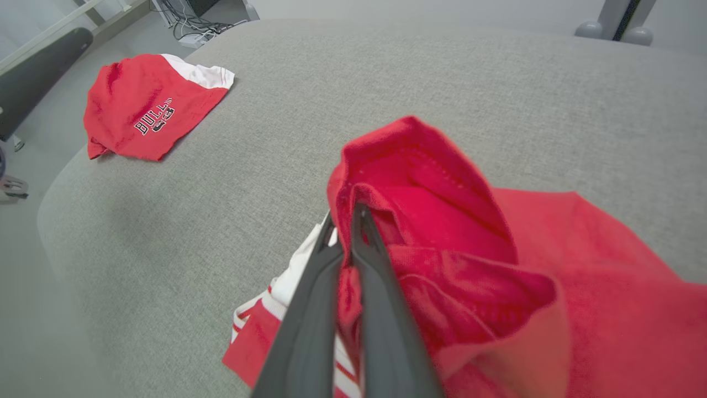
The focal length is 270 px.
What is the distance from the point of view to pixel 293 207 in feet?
0.67

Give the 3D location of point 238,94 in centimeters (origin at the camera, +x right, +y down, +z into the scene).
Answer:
(-13.4, -12.0, 32.0)

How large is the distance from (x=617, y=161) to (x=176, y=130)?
395 mm

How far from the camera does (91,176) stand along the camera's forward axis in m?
0.33

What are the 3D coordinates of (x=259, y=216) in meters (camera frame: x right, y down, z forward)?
(-0.072, 0.016, 0.209)

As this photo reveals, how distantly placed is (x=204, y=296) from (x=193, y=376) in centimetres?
5.0

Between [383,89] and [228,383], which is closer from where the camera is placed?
[228,383]

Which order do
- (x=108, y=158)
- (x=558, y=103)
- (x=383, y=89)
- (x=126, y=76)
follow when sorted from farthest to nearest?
(x=126, y=76) → (x=108, y=158) → (x=383, y=89) → (x=558, y=103)

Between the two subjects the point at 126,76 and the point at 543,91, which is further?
the point at 126,76

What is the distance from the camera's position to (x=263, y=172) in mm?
233

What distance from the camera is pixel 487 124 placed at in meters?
0.20

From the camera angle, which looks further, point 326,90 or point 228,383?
point 326,90

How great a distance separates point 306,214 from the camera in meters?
0.20

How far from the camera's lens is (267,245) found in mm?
194

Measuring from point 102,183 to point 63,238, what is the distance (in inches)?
2.90

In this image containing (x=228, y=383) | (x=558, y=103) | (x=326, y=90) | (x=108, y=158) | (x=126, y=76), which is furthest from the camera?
(x=126, y=76)

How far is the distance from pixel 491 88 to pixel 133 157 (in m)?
0.39

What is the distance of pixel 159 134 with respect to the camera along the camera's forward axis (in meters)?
0.31

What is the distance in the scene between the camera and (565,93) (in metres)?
0.20

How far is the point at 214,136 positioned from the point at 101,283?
0.17 meters

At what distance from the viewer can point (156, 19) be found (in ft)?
6.86

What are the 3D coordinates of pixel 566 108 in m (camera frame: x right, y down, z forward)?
(0.158, -0.064, 0.192)

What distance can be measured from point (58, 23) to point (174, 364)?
326.1 cm
